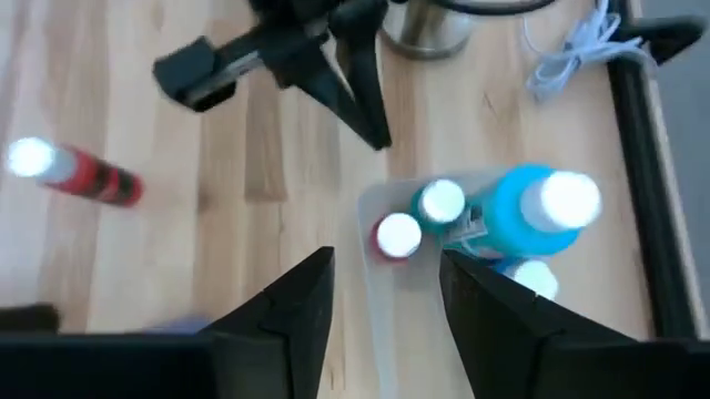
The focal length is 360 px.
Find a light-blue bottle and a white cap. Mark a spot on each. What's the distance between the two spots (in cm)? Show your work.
Light-blue bottle: at (526, 216), depth: about 18.1 cm
White cap: at (560, 201), depth: about 16.1 cm
Offset in the image plane: about 1.0 cm
Depth offset = 18.1 - 16.1 = 2.0 cm
Total distance = sqrt(offset in the image plane^2 + depth offset^2) = sqrt(1.0^2 + 2.0^2) = 2.2 cm
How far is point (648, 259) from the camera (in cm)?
31.9
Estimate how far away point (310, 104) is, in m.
0.344
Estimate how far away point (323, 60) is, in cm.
19.5
